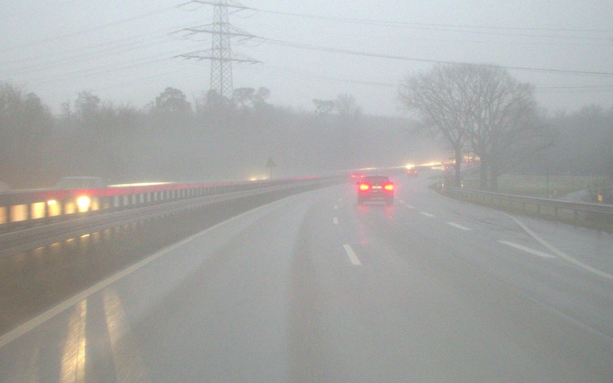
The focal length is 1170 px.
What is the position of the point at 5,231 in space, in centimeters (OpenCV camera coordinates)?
(-432, 57, 1683)

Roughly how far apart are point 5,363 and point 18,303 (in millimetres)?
3954

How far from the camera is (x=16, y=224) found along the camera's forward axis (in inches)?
673

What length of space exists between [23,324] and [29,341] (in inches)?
25.8

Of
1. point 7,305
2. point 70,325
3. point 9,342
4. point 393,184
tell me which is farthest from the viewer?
point 393,184

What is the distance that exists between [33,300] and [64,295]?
0.85 metres

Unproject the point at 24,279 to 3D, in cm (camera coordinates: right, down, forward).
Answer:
(-394, 123, 1641)

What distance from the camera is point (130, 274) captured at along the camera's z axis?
17.8m

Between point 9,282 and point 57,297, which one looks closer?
point 57,297

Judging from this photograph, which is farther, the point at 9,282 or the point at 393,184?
the point at 393,184

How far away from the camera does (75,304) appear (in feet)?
44.9

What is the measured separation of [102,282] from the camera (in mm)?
15988

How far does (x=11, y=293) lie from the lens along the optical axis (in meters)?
13.9

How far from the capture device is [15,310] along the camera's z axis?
12613 millimetres

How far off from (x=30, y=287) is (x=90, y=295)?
3.24 feet

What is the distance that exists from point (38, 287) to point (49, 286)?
0.33 metres

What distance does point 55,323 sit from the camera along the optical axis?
12.0 m

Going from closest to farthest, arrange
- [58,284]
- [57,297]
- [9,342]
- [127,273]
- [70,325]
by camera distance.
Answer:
[9,342] < [70,325] < [57,297] < [58,284] < [127,273]

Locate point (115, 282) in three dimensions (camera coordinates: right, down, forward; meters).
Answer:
(-2.67, 1.26, 16.36)

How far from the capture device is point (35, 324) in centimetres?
1170

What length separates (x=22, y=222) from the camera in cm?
1687

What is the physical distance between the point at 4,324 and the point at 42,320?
66cm
